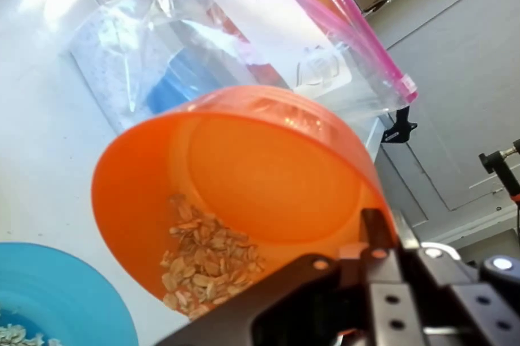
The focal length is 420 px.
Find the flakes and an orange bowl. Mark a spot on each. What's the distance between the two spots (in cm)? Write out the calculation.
Flakes: pixel (210, 262), depth ≈ 19.3 cm
Orange bowl: pixel (272, 178), depth ≈ 18.9 cm
Difference across the image ≈ 4.9 cm
Depth difference = 19.3 − 18.9 = 0.4 cm
Distance = √(difference across the image² + depth difference²) = √(4.9² + 0.4²) = 4.9 cm
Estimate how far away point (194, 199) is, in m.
0.199
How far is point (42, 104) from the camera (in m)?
0.310
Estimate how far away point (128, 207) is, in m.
0.168
